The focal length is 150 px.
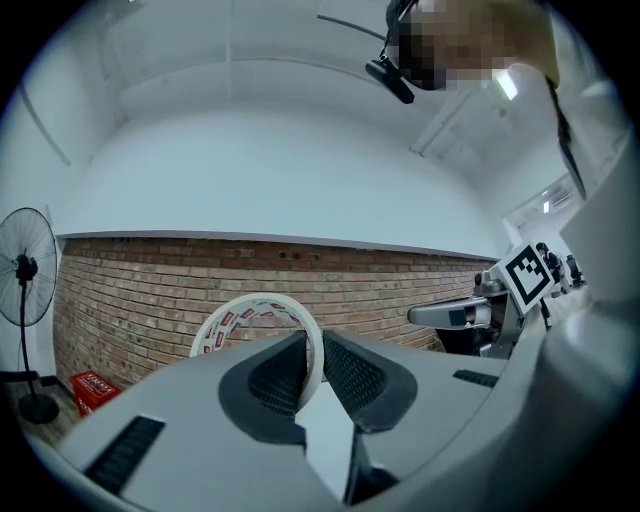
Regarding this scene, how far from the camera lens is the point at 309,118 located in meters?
1.223

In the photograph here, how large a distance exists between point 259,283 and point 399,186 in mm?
1355

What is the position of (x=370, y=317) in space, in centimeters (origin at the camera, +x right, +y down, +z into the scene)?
(30.8, 37.7, 86.4)

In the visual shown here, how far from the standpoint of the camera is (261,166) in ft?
2.821

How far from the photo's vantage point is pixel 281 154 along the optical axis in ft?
3.083

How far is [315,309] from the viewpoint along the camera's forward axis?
799 mm

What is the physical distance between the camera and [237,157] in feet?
2.749

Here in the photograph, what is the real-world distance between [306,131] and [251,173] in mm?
732

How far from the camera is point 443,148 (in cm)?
176.6

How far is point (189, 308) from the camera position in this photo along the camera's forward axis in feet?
2.050

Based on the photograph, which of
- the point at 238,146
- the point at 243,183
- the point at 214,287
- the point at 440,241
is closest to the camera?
the point at 214,287

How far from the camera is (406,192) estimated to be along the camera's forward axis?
1.190m

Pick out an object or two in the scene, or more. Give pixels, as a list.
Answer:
- fan (25, 289)
- tape (262, 311)

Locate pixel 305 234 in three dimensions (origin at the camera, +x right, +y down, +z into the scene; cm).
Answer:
(-7.7, -11.3, 77.9)

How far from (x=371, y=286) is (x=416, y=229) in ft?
1.947

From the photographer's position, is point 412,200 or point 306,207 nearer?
point 306,207

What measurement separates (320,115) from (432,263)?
1.905m

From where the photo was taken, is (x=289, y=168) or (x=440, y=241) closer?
(x=289, y=168)
